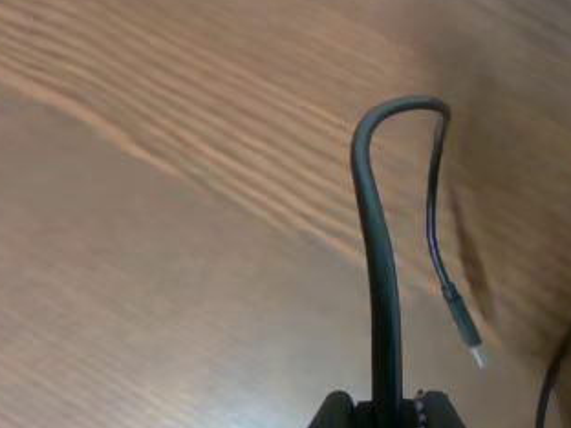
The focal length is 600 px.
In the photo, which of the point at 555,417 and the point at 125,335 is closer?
the point at 555,417

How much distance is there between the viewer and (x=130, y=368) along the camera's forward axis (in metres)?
0.368

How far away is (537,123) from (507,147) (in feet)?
0.083

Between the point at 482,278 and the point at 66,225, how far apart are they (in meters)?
0.256

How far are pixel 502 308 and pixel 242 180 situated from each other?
17.7 cm

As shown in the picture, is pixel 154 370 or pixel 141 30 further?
pixel 141 30

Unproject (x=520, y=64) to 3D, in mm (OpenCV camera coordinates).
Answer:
(153, -97, 368)

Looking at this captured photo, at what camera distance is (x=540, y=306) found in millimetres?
337

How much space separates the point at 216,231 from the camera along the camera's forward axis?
14.81 inches

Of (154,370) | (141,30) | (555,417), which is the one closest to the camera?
(555,417)

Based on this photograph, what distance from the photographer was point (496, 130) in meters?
0.362

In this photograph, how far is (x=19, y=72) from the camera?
416 mm

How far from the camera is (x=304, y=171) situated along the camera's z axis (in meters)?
0.375

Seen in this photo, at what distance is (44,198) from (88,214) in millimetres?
30

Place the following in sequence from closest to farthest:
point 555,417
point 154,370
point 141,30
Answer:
point 555,417 < point 154,370 < point 141,30

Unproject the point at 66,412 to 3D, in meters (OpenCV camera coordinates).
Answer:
(-0.124, 0.115, 0.368)

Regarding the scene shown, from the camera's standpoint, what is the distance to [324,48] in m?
0.389

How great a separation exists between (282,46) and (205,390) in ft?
0.720

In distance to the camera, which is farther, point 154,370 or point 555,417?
point 154,370

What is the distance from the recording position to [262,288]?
1.197 ft

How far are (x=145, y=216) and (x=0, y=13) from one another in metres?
0.172

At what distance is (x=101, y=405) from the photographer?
36.6cm

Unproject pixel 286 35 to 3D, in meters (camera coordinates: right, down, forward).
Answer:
(0.002, -0.117, 0.395)
